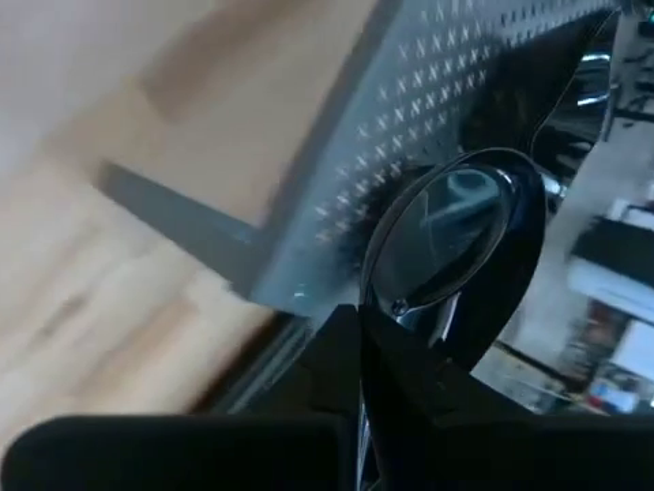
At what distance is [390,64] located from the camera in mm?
160

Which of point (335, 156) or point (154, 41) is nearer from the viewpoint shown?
point (335, 156)

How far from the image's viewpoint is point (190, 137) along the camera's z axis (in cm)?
26.3

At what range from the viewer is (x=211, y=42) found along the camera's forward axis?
0.830 feet

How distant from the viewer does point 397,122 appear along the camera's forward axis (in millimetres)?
176

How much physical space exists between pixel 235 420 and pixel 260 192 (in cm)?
29.4

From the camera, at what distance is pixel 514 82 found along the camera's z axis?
227 millimetres

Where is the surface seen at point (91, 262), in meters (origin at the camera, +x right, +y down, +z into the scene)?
(-0.133, 0.010, 0.244)

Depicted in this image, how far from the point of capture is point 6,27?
0.595 feet

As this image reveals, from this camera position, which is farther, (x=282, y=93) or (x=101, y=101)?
(x=282, y=93)

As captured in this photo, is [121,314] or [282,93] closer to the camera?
[121,314]

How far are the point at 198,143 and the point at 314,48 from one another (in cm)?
11.2

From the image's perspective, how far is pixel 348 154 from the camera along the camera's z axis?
163 mm

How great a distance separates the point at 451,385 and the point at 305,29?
289mm

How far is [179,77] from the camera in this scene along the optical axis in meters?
0.245

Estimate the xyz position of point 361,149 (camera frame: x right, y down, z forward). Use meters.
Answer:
(0.013, -0.036, 0.167)

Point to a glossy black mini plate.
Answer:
[459,239]

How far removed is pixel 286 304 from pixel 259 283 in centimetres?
1.7
